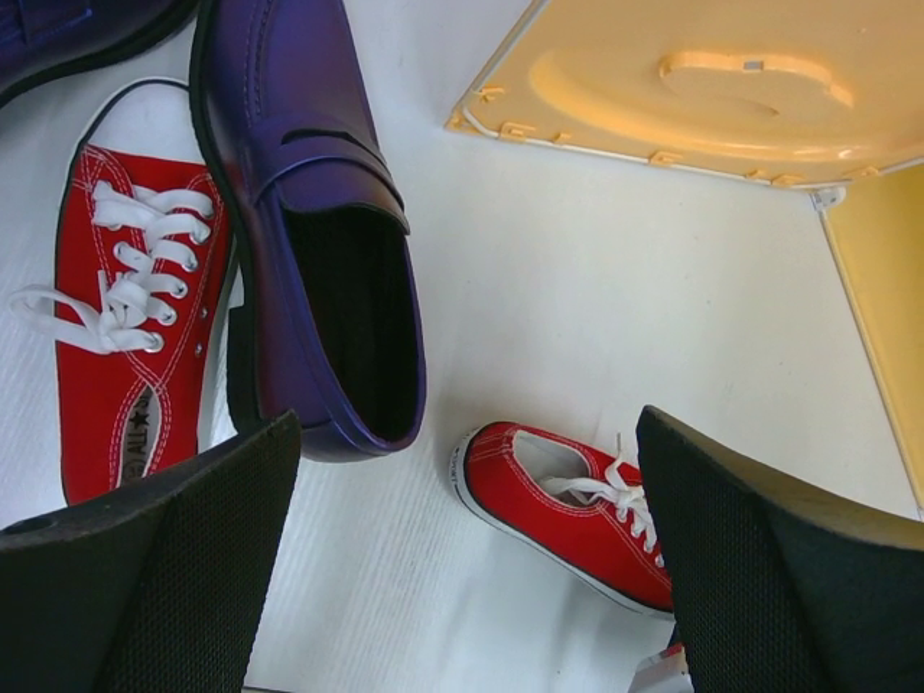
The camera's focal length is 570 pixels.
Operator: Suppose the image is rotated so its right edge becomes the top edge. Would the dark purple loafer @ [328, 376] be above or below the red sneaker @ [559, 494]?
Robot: Below.
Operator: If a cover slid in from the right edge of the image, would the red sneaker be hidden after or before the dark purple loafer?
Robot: Before.
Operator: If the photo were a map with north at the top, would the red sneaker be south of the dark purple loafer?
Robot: Yes.
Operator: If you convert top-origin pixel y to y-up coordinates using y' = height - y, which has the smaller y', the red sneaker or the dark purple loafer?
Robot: The red sneaker.
